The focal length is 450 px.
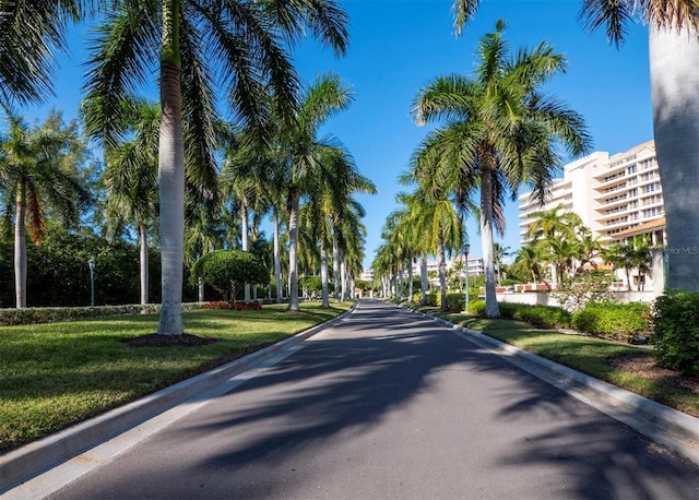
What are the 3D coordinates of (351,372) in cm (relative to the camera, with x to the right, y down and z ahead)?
(3, 214, 778)

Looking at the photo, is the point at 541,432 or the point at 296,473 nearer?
the point at 296,473

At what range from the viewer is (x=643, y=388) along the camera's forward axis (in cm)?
549

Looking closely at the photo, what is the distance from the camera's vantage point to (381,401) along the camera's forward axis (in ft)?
19.0

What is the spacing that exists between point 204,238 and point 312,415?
43471mm

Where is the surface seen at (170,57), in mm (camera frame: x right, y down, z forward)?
(-4014, -4333, 10039)

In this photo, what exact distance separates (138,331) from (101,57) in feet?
21.7

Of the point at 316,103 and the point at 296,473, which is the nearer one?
the point at 296,473

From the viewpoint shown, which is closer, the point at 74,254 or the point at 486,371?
the point at 486,371

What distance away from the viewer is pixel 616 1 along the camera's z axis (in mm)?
8133

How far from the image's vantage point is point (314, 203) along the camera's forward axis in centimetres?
2541

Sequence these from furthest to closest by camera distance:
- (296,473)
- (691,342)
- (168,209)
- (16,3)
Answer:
(168,209)
(16,3)
(691,342)
(296,473)

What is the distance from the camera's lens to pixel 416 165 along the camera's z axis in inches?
770

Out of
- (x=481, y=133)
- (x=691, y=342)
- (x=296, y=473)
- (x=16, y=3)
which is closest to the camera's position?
(x=296, y=473)

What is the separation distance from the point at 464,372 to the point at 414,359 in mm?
1589

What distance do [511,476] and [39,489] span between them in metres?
3.58

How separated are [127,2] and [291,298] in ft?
52.6

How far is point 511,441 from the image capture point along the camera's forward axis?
425 centimetres

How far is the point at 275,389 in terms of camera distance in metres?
6.62

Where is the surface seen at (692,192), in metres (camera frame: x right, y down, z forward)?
(5.01, -0.84, 6.52)

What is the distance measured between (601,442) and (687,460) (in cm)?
65

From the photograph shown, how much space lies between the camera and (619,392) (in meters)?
5.55

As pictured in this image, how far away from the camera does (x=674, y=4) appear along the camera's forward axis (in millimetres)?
5430
